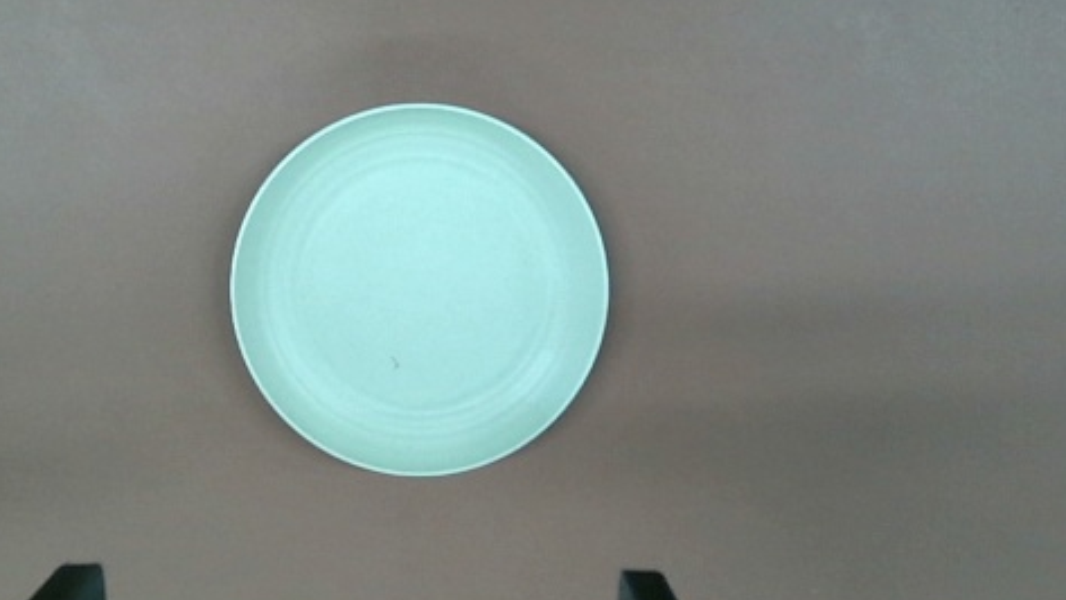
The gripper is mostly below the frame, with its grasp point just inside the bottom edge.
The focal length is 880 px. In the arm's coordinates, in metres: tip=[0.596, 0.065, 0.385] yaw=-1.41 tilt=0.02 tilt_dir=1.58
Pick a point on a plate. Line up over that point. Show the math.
Plate: at (418, 262)
Spot straight below the gripper: (417, 300)
Error right in the image ≈ 0.000 m
Error up in the image ≈ 0.023 m
Image right, in the arm's axes = (cos(yaw), sin(yaw)) = (cos(-1.41), sin(-1.41)) = (0.160, -0.987)
Image up, in the arm's axes = (-sin(yaw), cos(yaw)) = (0.987, 0.160)
Move = error right * image right + error up * image up = 0.000 * (0.160, -0.987) + 0.023 * (0.987, 0.160) = (0.023, 0.004) m
New position = tip + move = (0.596, 0.065) + (0.023, 0.004) = (0.619, 0.069) m
Distance to move = sqrt(0.023^2 + 0.004^2) = 0.023 m
Lined up before moving (within 0.02 m)? 0.023 >= 0.02, so no
